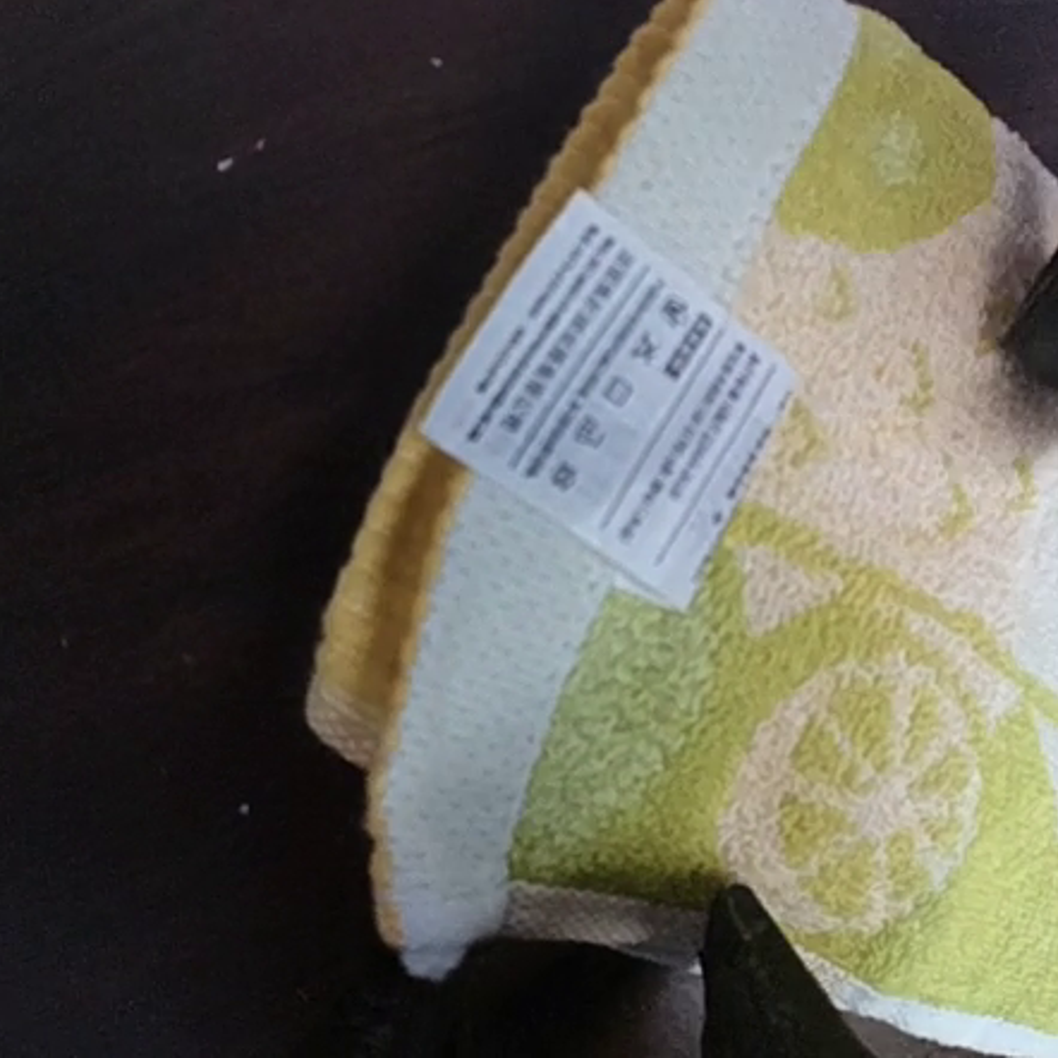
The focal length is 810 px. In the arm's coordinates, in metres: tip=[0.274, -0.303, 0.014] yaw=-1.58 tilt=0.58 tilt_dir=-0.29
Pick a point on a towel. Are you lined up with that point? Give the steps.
Towel: at (989, 721)
Spot straight below the gripper: (584, 925)
Gap right in the image ~ 0.057 m
Gap up in the image ~ 0.024 m
Image right, in the arm's axes = (cos(yaw), sin(yaw)) = (cos(-1.58), sin(-1.58)) = (-0.009, -1.000)
Image up, in the arm's axes = (-sin(yaw), cos(yaw)) = (1.000, -0.009)
Move = gap right * image right + gap up * image up = 0.057 * (-0.009, -1.000) + 0.024 * (1.000, -0.009) = (0.023, -0.057) m
Goal = tip + move = (0.274, -0.303) + (0.023, -0.057) = (0.297, -0.360) m
Distance to move = sqrt(0.023**2 + (-0.057)**2) = 0.061 m
Lined up (within 0.02 m)? 0.061 >= 0.02, so no
